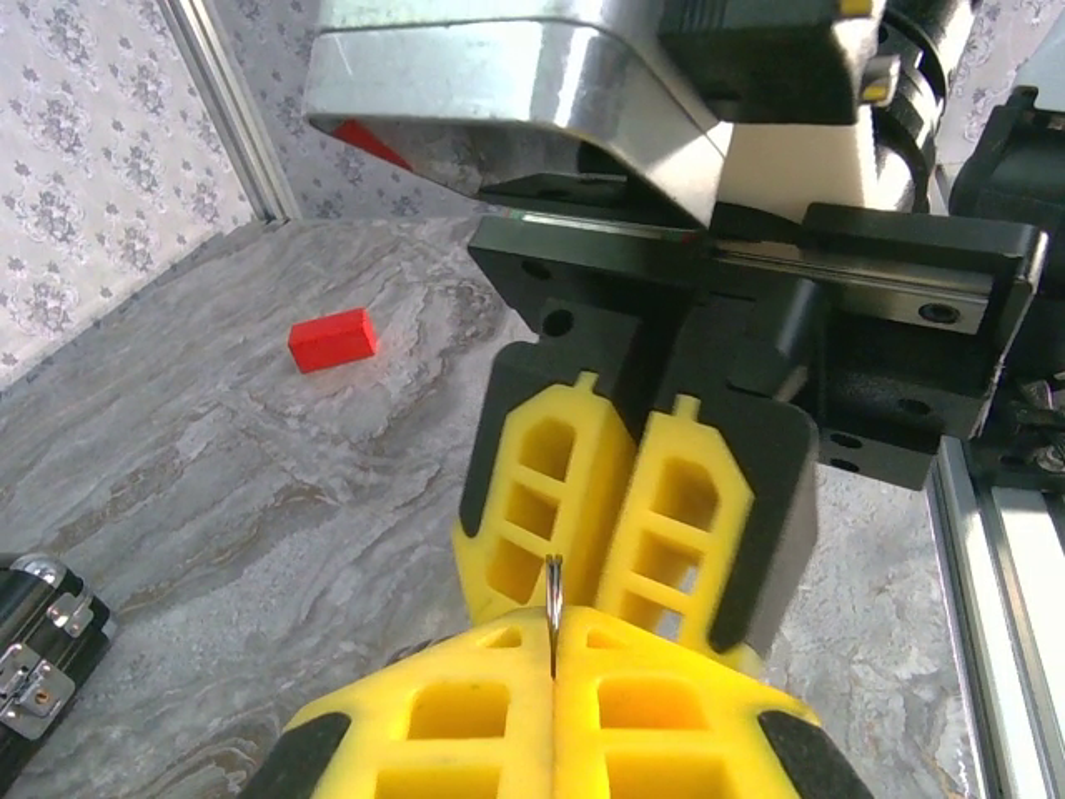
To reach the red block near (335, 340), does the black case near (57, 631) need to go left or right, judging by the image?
Right.
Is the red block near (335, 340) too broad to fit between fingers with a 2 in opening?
Nope.
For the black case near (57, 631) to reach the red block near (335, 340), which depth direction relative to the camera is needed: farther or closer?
Farther.
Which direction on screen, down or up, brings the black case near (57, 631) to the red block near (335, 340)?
Up.
